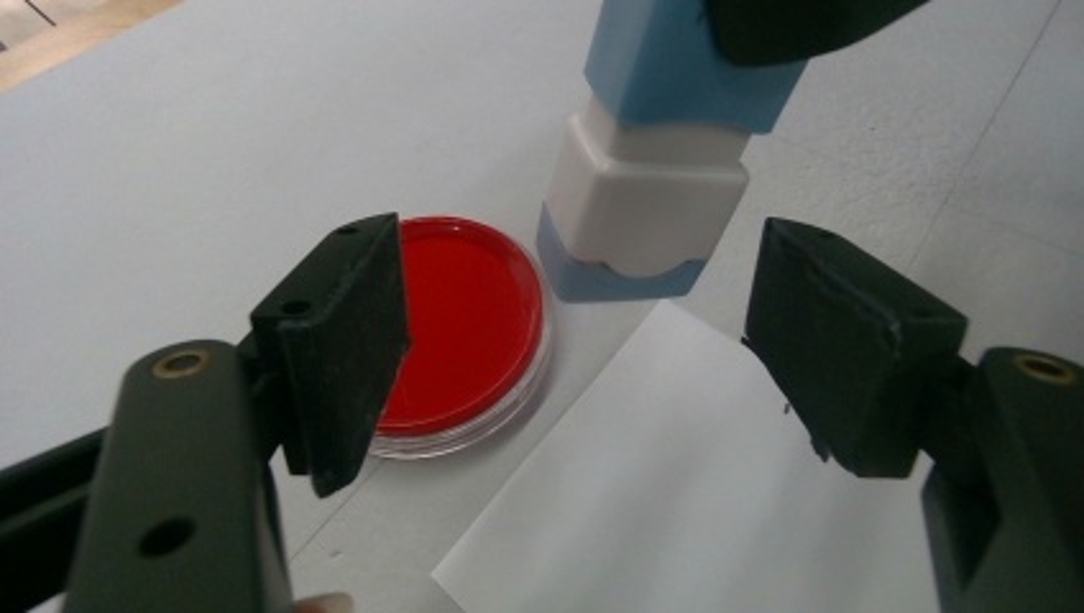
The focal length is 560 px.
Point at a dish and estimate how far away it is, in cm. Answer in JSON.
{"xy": [464, 328], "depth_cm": 16.5}
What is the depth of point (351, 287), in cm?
8.6
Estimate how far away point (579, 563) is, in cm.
13.8
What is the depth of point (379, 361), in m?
0.10
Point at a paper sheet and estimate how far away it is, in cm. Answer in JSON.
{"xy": [663, 471], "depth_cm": 14.9}
